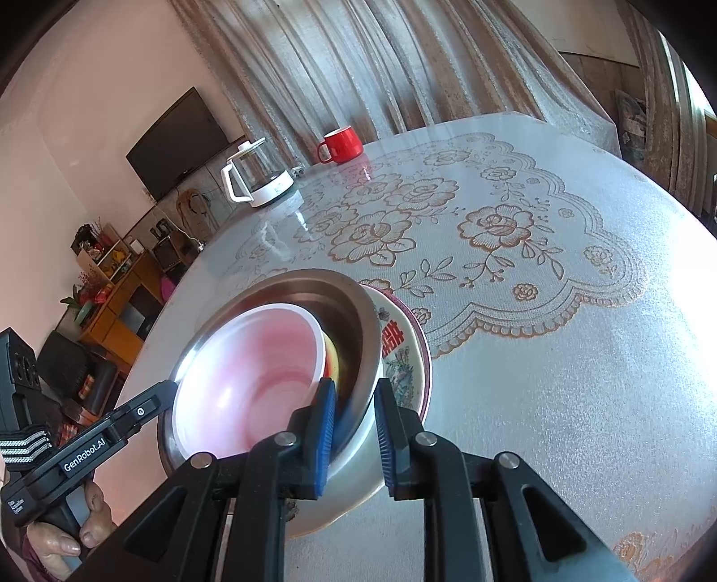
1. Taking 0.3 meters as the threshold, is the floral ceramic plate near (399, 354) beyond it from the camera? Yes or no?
No.
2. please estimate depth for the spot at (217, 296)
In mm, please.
418
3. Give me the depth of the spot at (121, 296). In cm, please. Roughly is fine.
203
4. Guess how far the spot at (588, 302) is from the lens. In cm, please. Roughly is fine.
16
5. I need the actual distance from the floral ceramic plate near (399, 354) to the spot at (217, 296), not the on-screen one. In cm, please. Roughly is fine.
36
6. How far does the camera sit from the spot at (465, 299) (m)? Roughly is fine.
0.21
